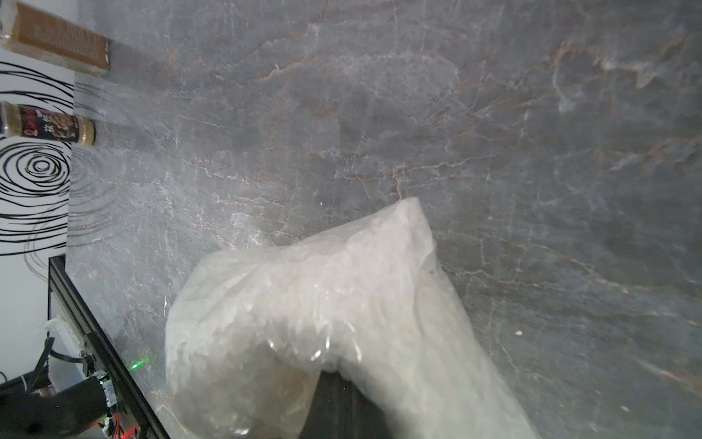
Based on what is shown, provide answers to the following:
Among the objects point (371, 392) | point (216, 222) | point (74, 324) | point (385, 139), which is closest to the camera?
point (371, 392)

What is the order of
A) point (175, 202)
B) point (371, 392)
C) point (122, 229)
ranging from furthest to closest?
point (122, 229) → point (175, 202) → point (371, 392)

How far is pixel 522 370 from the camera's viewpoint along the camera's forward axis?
12.8 cm

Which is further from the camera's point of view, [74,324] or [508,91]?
[74,324]

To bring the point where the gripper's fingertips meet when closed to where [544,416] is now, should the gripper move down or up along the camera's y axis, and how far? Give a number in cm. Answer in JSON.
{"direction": "down", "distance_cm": 4.3}

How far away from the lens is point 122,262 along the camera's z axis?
350 mm

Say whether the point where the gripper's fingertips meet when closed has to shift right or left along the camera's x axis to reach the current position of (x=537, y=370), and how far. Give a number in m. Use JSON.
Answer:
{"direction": "right", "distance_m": 0.098}

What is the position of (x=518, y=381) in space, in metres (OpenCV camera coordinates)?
(0.092, 0.080, 0.129)

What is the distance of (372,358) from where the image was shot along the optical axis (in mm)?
64

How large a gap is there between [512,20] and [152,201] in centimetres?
36.6

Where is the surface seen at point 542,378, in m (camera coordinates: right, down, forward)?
(0.101, 0.076, 0.124)

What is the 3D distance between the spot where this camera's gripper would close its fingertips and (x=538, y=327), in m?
0.102

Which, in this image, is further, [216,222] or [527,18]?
[216,222]

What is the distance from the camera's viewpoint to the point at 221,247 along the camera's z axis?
0.239 m

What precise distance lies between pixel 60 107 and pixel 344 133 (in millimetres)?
569

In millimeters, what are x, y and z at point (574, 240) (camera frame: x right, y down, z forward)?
(108, 10, 114)

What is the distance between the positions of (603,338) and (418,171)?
113mm

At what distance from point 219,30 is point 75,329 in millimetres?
561

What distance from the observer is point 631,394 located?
10.9cm

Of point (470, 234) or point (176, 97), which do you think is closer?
point (470, 234)

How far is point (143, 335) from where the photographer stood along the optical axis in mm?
336

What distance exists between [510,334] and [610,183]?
8.0cm

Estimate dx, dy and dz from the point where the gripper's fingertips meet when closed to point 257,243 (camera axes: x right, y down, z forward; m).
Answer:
(-0.076, -0.031, 0.120)

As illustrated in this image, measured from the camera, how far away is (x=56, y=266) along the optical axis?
19.20 inches

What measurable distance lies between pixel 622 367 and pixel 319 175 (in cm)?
18.3

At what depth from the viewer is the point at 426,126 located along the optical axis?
142mm

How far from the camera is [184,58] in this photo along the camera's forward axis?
0.806ft
